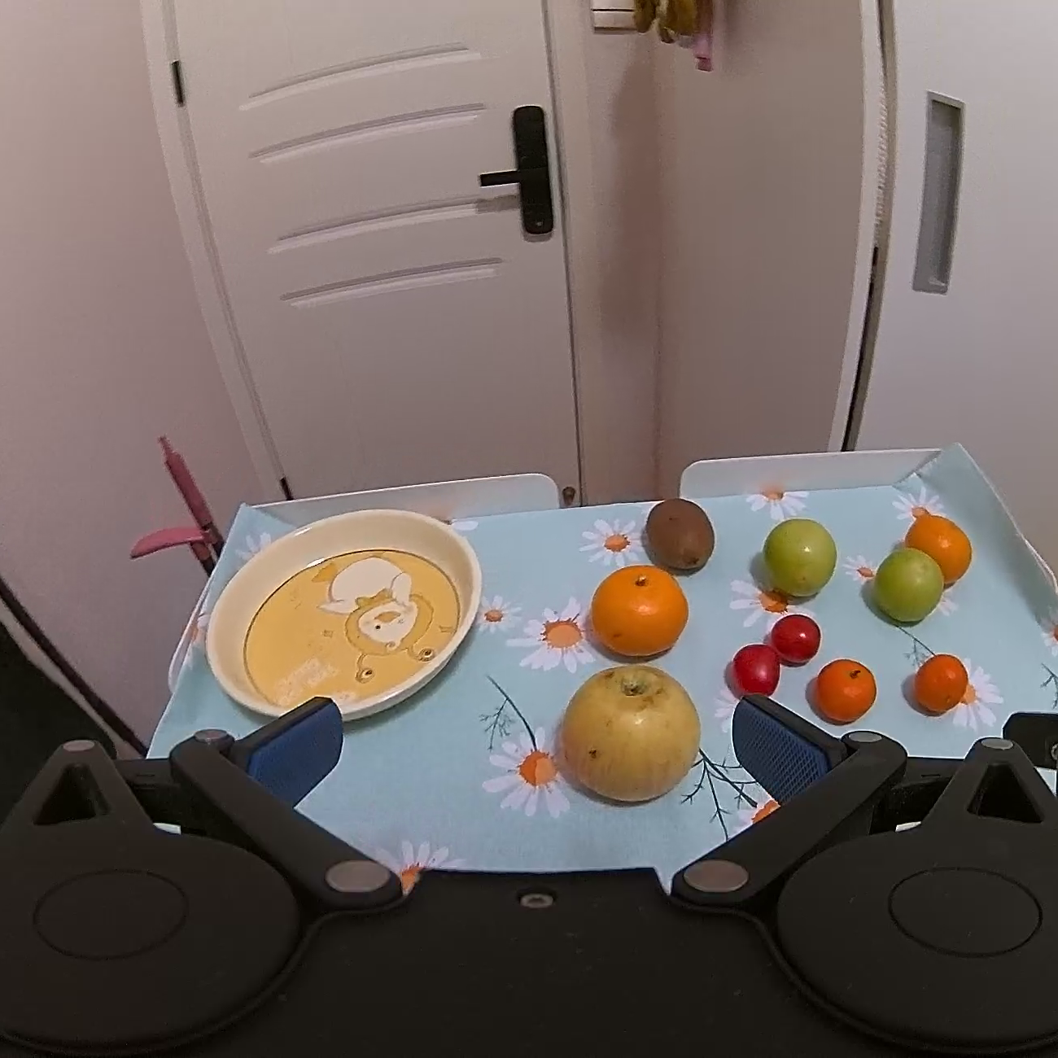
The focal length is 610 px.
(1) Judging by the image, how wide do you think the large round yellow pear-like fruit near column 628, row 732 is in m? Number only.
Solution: 0.071
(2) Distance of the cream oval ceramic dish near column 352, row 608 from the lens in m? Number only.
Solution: 0.437
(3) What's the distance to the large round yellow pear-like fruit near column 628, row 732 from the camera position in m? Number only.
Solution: 0.285
